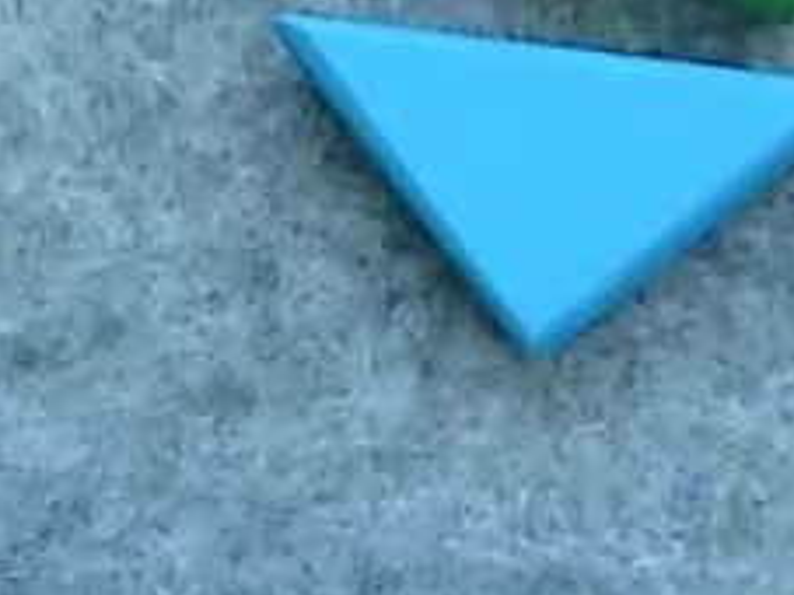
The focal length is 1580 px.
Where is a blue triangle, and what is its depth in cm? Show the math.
Location: (561, 162)
Edges: (531, 352), (570, 46)
Apparent span = √((570 − 531)² + (352 − 46)²) = 308 px
True span ≈ 2.4 cm
Depth = focal length × true span ÷ apparent span = 1580 × 2.4 ÷ 308 = 12.3 cm
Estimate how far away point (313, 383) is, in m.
0.128
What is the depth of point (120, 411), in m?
0.128
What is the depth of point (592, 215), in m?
0.122
